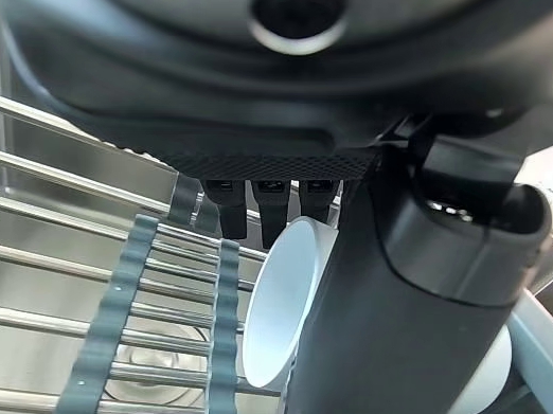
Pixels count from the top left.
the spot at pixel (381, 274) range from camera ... 2 in
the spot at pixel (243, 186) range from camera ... 6 in
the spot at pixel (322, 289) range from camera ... 3 in
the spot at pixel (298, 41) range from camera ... 2 in
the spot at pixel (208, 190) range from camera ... 5 in
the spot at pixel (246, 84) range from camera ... 2 in
